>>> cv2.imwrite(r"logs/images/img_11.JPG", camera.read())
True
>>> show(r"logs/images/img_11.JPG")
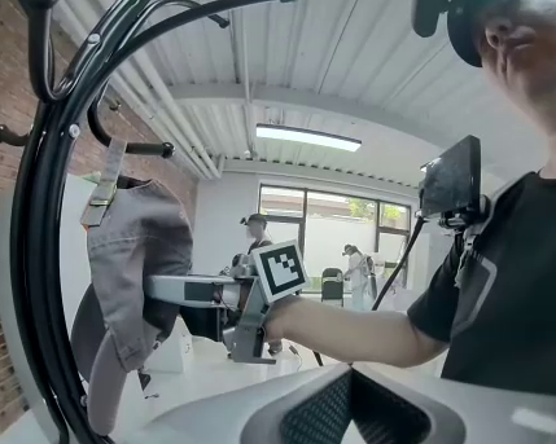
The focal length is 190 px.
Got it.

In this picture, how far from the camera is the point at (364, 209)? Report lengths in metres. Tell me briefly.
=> I'd estimate 3.73 m.
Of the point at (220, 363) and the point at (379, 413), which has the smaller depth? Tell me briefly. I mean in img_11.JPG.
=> the point at (379, 413)
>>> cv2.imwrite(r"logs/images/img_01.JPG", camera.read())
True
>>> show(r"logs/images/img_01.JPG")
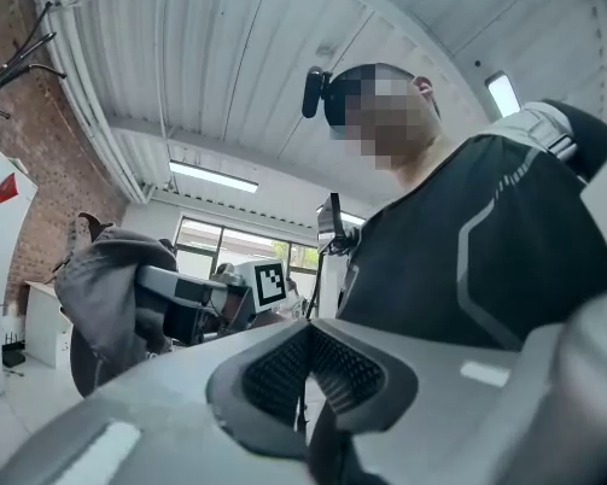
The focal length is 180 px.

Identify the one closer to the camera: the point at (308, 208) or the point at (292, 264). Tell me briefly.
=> The point at (308, 208) is closer.
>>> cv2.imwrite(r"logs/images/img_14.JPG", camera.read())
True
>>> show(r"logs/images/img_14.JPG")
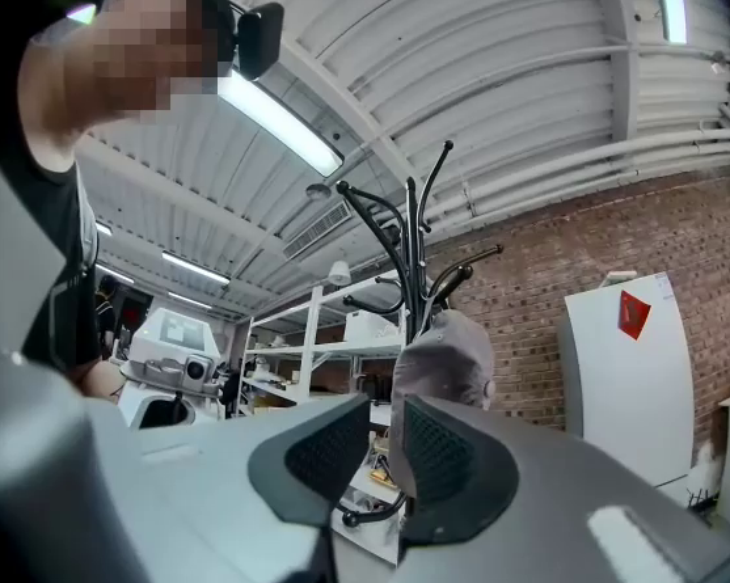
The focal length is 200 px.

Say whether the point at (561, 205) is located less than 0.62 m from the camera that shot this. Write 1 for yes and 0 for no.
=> 0
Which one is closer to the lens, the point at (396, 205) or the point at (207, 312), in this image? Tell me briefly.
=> The nearer one is the point at (396, 205).
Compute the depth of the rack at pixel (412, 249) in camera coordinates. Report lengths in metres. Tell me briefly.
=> 0.39 m from the camera.
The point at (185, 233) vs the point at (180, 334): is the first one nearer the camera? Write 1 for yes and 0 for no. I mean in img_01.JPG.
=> 0
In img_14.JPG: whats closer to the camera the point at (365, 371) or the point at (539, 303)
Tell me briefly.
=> Pretty sure it's the point at (539, 303).
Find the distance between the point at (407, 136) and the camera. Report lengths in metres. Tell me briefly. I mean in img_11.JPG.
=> Roughly 1.86 m from the viewpoint.
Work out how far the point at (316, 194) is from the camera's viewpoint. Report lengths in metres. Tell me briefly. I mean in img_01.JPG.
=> Around 2.90 m.
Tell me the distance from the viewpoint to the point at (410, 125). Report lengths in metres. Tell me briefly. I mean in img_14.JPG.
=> Approximately 1.21 m.
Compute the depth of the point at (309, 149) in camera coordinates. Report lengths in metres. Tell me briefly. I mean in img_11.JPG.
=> Estimated at 2.96 m.
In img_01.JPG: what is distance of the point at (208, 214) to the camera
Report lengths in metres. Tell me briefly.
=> About 3.30 m from the camera.
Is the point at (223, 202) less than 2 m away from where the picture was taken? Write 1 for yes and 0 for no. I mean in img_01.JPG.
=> 0
